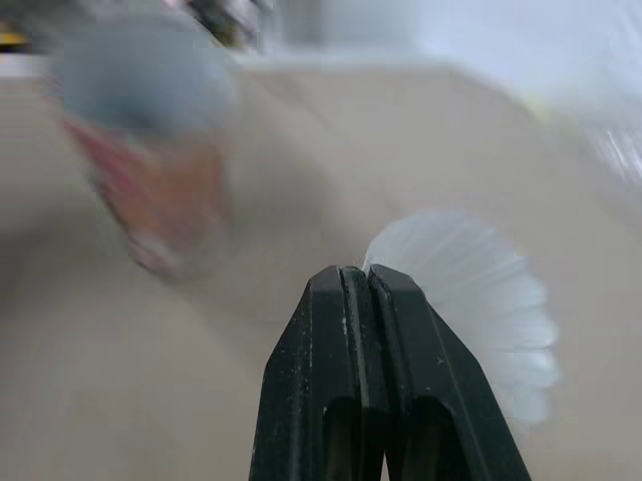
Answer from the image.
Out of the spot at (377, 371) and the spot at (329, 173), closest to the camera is the spot at (377, 371).
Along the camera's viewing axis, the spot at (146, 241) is 23 centimeters out.
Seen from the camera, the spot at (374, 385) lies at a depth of 6 centimeters.
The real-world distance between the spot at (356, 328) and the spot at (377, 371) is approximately 1 centimeter.
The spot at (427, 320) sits 7 centimeters from the camera.
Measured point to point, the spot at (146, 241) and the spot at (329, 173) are 20 centimeters apart.
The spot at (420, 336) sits 7 centimeters from the camera.
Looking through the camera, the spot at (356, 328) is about 7 centimeters away.
